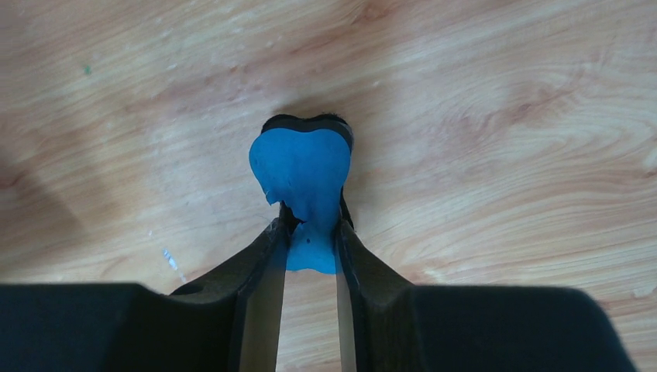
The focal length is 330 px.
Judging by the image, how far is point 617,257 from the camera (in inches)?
6.22

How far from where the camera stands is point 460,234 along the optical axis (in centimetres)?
16.1

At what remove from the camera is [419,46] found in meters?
0.125

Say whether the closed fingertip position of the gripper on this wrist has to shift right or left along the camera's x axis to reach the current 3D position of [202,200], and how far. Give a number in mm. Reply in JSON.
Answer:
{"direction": "left", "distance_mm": 56}

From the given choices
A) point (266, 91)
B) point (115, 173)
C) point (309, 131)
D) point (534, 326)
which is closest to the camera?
point (534, 326)

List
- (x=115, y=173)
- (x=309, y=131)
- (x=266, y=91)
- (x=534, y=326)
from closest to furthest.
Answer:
(x=534, y=326), (x=309, y=131), (x=266, y=91), (x=115, y=173)

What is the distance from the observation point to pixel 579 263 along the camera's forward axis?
0.161 m

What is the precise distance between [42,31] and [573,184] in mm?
233

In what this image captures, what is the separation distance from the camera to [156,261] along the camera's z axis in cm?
18.9

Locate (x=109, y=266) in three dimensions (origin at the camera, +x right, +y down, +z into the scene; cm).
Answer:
(-12.8, 4.9, 19.5)

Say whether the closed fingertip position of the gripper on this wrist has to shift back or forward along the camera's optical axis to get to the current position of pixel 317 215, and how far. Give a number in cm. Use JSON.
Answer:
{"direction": "back", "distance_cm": 2.3}

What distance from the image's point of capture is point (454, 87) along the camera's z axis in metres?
0.130

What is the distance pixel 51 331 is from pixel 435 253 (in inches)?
6.31

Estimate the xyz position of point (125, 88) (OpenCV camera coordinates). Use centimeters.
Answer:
(-8.7, -4.2, 14.4)

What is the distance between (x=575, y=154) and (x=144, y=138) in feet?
0.621

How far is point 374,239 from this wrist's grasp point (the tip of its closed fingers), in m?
0.036

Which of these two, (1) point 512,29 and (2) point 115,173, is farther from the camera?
(2) point 115,173

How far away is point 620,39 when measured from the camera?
0.117m

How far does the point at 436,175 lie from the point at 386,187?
0.023m

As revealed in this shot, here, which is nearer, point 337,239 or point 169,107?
point 337,239

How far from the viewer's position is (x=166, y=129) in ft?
0.494

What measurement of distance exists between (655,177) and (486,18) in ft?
0.330

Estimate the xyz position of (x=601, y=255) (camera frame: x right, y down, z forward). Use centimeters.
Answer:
(13.3, 3.4, 15.8)

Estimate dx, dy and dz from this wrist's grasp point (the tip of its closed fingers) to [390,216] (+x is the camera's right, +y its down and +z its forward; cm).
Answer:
(3.7, -0.4, 1.1)

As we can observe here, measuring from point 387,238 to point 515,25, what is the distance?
0.339 ft

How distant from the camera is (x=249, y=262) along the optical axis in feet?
0.309

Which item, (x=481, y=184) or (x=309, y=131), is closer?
(x=309, y=131)
